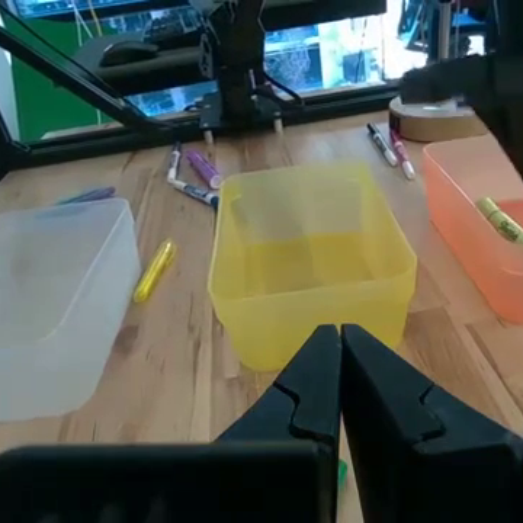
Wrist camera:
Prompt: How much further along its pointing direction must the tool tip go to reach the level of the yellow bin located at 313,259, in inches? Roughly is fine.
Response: 12

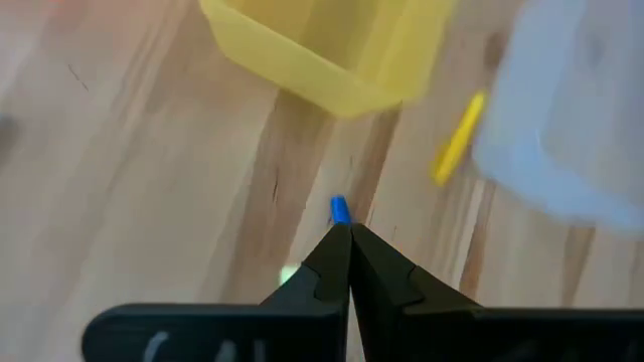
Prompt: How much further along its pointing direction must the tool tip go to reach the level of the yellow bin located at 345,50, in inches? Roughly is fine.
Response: 6

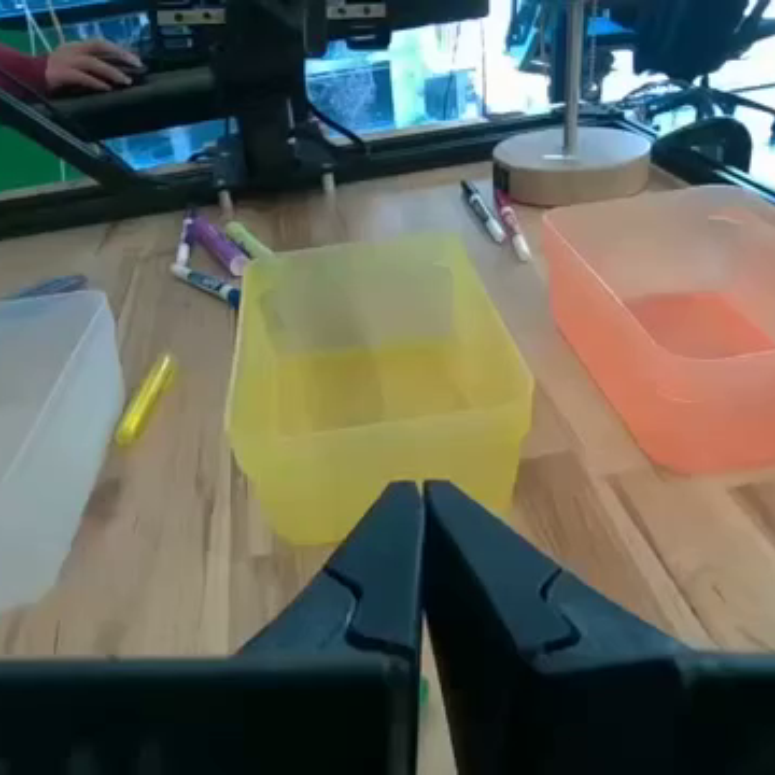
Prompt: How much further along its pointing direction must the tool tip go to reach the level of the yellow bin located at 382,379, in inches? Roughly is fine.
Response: 12

